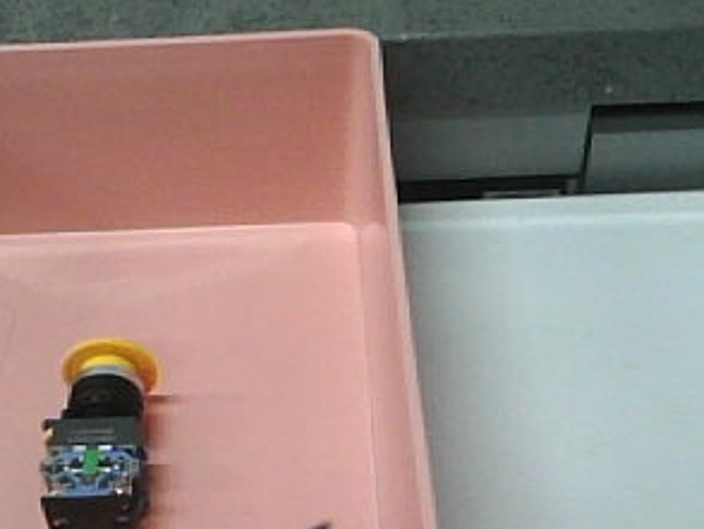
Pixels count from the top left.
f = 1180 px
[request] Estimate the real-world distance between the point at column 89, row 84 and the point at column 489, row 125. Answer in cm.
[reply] 19.6 centimetres
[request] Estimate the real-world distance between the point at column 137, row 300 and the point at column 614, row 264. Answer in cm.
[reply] 22.4 centimetres
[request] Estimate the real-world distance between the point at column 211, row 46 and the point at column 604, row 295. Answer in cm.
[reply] 21.0 centimetres
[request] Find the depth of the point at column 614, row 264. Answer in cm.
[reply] 56.6 centimetres
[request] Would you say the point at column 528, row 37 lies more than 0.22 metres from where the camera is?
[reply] yes
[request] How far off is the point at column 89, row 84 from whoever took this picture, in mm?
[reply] 529 millimetres
